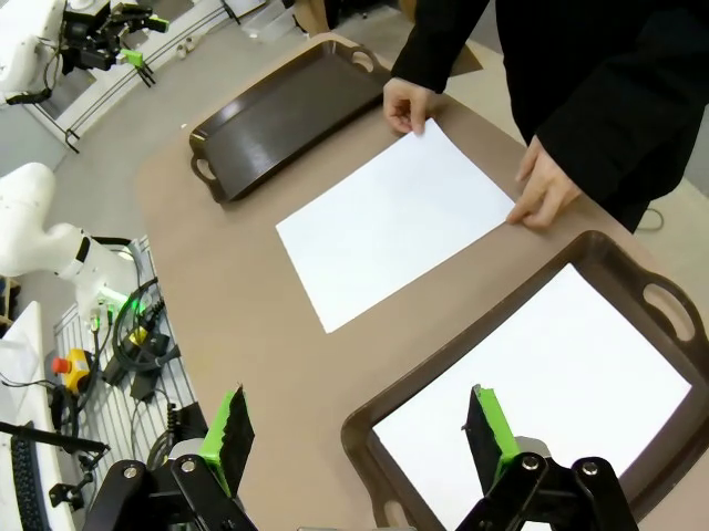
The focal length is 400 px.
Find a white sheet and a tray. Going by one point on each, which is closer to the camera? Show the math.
White sheet: pixel (419, 201), depth ~ 54.8 cm
Tray: pixel (330, 85), depth ~ 73.7 cm
Compare the depths: 54.8 < 73.7
Answer: white sheet
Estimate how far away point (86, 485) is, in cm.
68.1
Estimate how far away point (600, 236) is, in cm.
41.3
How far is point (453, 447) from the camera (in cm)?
39.2
